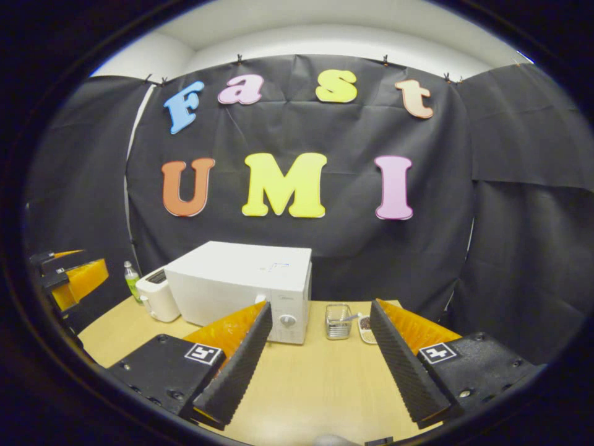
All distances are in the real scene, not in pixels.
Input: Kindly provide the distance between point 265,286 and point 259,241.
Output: 44.0 centimetres
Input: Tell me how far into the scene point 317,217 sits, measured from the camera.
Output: 83.7 centimetres
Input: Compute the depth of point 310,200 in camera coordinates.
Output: 83.3 centimetres
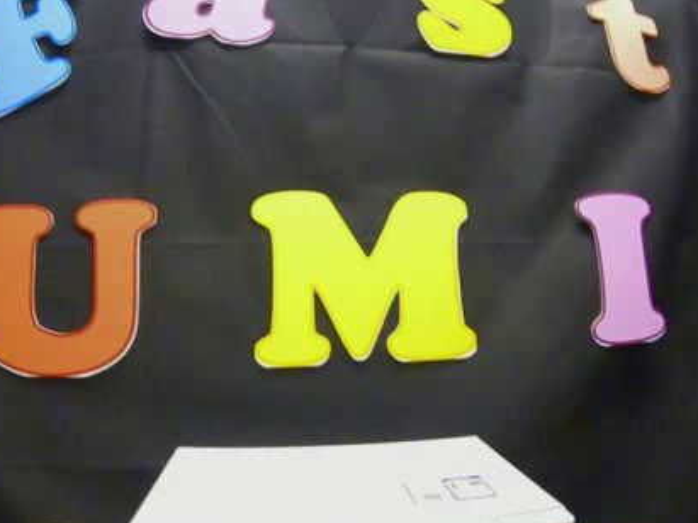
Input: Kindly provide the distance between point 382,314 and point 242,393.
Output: 24.2 centimetres
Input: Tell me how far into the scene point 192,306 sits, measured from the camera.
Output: 73.6 centimetres
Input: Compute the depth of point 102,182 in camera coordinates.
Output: 73.0 centimetres
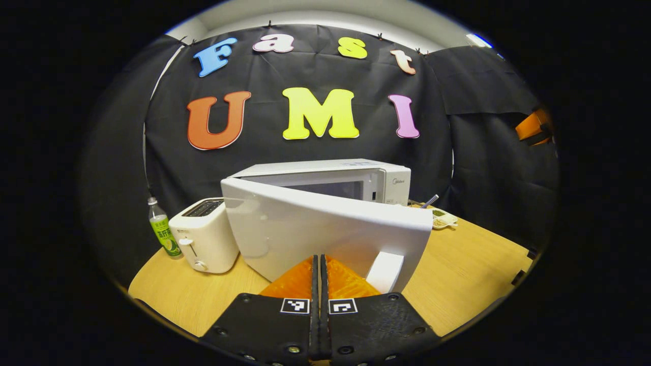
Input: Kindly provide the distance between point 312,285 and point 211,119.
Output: 73.4 centimetres
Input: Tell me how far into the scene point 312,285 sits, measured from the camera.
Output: 8.8 centimetres
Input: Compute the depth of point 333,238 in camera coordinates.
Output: 13.7 centimetres
